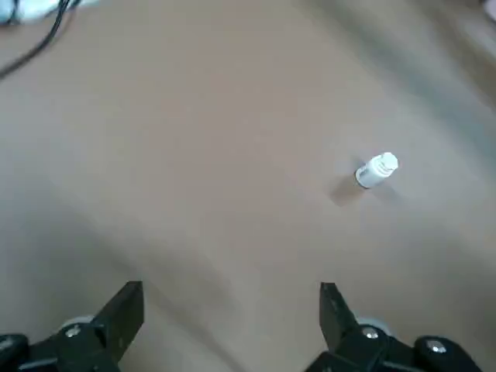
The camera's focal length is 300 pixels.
how much do we shift the wrist sideways to center the fingers on the white bottle near 381,166
A: left by 7.3 inches B: right by 7.3 inches
B

how far till the fingertips are even with the white bottle near 381,166
A: 2.7 inches B: 5.3 inches C: 10.5 inches D: 20.7 inches
C

